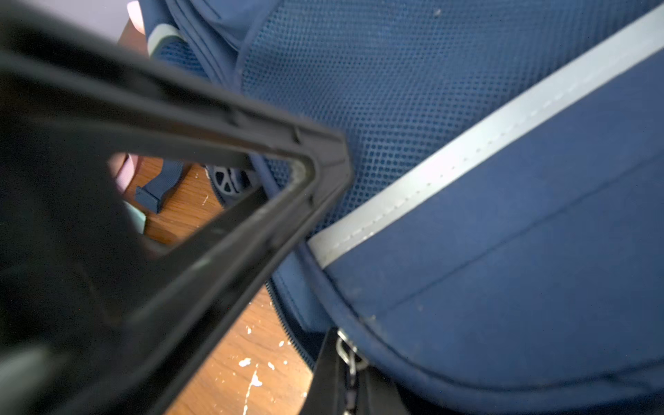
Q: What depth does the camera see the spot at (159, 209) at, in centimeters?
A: 30.3 centimetres
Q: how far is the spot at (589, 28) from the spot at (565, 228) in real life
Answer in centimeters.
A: 6.6 centimetres
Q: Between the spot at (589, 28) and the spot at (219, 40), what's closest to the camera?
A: The spot at (589, 28)
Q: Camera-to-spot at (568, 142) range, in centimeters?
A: 6.8 centimetres
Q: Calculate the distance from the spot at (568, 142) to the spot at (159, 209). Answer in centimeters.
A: 37.8 centimetres
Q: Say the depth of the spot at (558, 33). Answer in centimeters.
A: 8.0 centimetres
